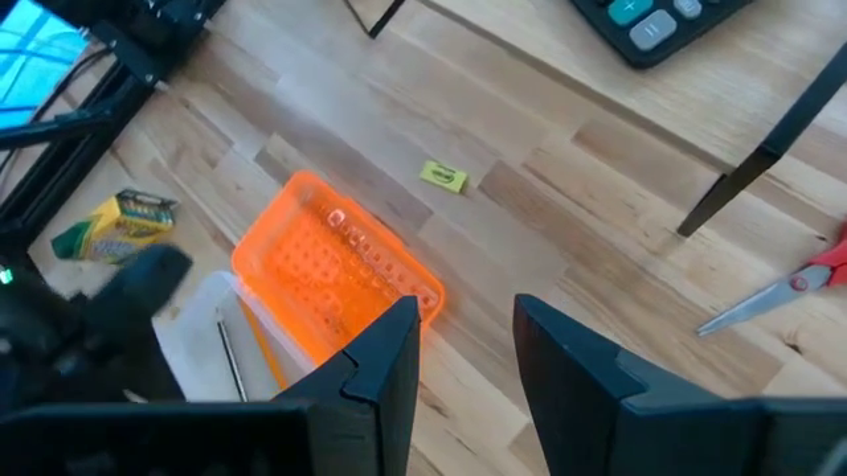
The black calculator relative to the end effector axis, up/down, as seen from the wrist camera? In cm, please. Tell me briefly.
Shift 8.4 centimeters up to line up.
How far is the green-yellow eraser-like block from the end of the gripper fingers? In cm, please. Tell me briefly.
The fingertips are 35.0 centimeters from the green-yellow eraser-like block.
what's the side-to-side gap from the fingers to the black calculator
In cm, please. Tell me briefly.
For the black calculator: 11.7 centimeters to the right.
